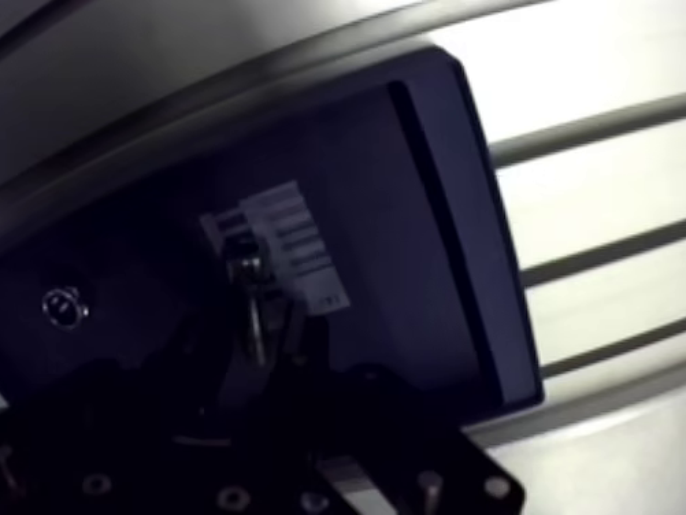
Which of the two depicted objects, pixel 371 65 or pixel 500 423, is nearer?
pixel 371 65

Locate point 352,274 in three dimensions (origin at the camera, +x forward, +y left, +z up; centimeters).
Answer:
(17.9, -0.3, -0.6)

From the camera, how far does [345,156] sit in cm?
15.9

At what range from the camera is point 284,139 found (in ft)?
0.515

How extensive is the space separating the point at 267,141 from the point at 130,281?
0.247 feet

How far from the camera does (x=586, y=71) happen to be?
149 millimetres

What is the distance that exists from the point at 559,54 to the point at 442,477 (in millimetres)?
129

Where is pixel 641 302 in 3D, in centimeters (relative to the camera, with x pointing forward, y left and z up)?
(19.1, -12.3, -1.8)

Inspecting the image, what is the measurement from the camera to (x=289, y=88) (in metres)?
0.158

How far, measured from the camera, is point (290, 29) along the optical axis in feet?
0.481

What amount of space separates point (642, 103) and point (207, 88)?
0.150 meters

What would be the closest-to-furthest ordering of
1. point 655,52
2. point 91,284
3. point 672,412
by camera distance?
point 655,52
point 91,284
point 672,412

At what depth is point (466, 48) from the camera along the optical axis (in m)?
0.148

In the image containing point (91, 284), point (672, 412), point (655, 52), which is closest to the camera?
point (655, 52)

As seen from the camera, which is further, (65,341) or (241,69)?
(65,341)

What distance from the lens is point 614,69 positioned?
5.80 inches

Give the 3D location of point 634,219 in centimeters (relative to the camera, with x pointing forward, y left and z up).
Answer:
(17.3, -10.8, 1.5)

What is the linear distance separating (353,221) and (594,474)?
184mm

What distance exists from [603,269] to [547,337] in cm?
3.6

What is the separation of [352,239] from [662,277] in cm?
12.7

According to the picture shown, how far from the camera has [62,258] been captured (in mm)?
180

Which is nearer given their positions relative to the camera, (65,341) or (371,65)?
(371,65)

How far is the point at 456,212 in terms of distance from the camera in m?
0.143
